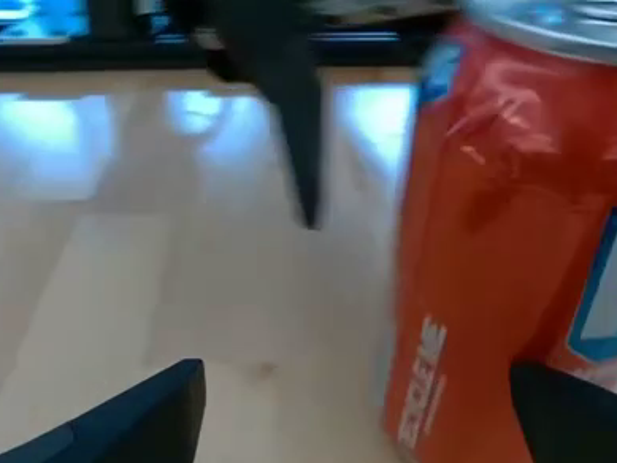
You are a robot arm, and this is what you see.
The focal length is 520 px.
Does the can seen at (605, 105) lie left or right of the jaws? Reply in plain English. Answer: I'd say right.
